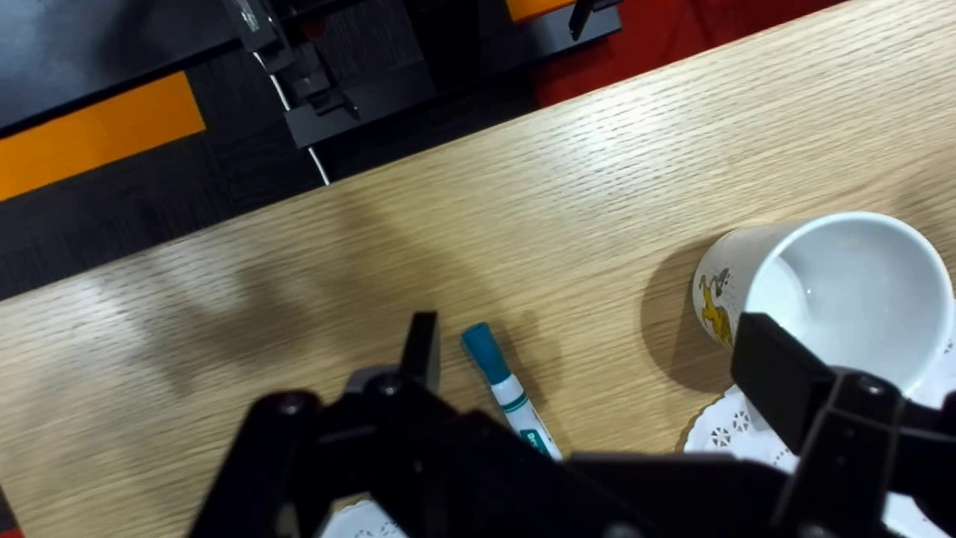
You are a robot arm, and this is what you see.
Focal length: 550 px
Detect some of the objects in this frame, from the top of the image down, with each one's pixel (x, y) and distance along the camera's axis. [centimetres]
1. white mug: [868, 292]; 28.0 cm
2. teal marker: [478, 341]; 31.7 cm
3. white paper doily: [730, 424]; 33.9 cm

